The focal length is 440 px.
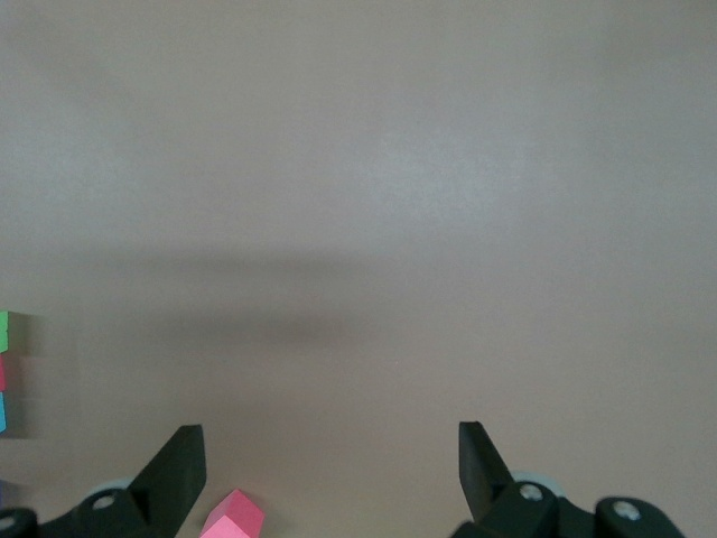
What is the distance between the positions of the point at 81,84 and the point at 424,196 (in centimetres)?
48.2

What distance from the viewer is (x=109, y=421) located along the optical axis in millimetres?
636

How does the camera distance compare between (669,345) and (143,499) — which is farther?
(669,345)

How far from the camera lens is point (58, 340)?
0.620 metres

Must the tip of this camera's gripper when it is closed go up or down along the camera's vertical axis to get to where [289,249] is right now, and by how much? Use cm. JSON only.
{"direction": "up", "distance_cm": 8.9}

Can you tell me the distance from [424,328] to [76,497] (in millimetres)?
585

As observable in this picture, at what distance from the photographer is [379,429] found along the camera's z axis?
0.633 m

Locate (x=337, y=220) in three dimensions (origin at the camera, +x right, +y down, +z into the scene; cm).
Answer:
(-3.2, -6.9, 59.3)

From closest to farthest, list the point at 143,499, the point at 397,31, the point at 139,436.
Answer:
1. the point at 143,499
2. the point at 397,31
3. the point at 139,436

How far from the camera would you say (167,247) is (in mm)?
601

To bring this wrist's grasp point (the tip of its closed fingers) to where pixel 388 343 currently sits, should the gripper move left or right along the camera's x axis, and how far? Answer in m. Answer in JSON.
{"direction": "right", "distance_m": 0.049}

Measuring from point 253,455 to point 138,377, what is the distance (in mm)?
204

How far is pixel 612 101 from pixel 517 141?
0.134 meters

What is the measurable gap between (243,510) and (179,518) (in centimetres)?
58.4

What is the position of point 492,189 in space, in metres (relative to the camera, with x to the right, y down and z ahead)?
(0.178, -0.109, 0.586)

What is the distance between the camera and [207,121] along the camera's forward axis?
0.578 metres

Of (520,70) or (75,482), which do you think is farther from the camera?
(75,482)

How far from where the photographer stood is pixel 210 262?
1.978 feet

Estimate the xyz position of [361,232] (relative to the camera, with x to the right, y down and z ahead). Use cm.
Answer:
(0.0, -5.2, 59.5)

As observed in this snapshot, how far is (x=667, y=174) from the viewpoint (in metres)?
0.580

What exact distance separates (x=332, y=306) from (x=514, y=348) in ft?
0.871

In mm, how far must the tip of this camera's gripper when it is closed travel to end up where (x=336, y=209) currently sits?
451

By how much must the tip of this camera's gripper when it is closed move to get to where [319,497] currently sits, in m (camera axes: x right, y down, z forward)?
(-0.051, 0.281, 0.485)

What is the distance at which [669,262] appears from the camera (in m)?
0.595

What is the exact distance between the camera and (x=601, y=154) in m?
0.577

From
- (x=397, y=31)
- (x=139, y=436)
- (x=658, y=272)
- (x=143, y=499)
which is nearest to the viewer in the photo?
(x=143, y=499)

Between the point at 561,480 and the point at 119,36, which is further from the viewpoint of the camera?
the point at 561,480
